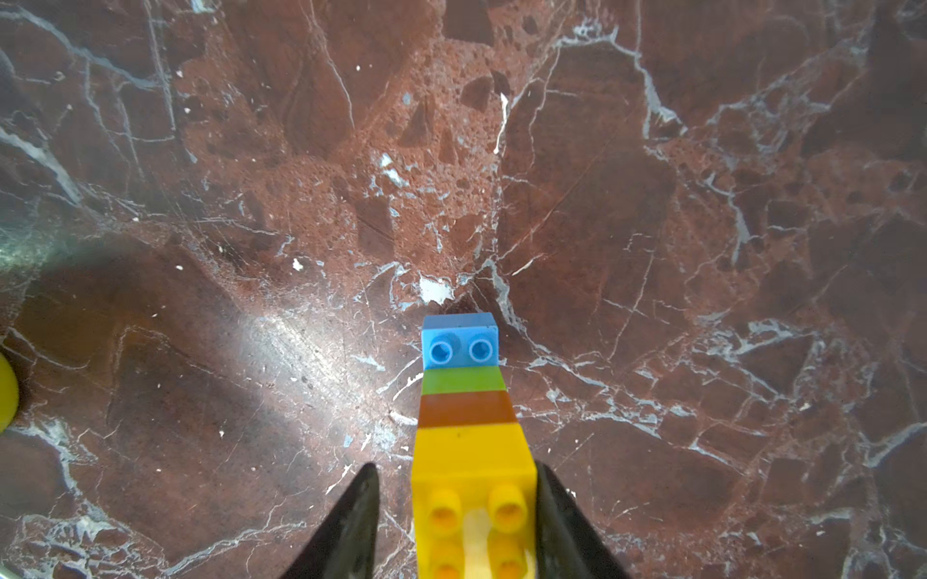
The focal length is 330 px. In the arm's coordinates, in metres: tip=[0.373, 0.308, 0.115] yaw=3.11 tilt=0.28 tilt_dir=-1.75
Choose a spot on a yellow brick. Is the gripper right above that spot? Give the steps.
Yellow brick: at (474, 473)
Going straight down, the gripper lands at: (455, 477)
Gap right in the picture ≈ 0.005 m
Gap up in the picture ≈ 0.010 m
Picture right, in the arm's axes = (cos(yaw), sin(yaw)) = (cos(3.11), sin(3.11)) = (-1.000, 0.032)
Picture up, in the arm's axes = (-sin(yaw), cos(yaw)) = (-0.032, -1.000)
Move = gap right × picture right + gap up × picture up = 0.005 × (-1.000, 0.032) + 0.010 × (-0.032, -1.000) = (-0.005, -0.010) m
Target = tip + move = (0.373, 0.308) + (-0.005, -0.010) = (0.368, 0.298) m
Distance to move = √((-0.005)² + (-0.010)²) = 0.011 m
Lined up (within 0.02 m)? 0.011 < 0.02, so yes
